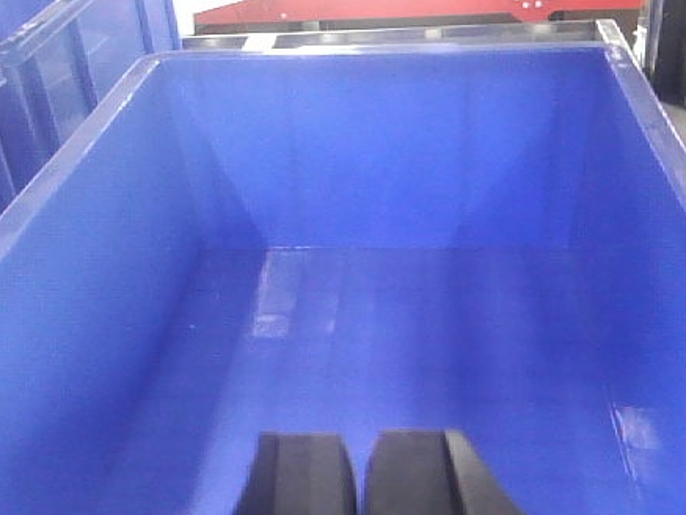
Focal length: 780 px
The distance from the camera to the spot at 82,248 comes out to 44 cm.
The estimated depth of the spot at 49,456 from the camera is 40 cm.
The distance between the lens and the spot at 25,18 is 106 cm.
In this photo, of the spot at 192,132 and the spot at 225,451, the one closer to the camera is the spot at 225,451.
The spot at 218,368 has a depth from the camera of 53 cm.
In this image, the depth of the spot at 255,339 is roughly 56 cm.
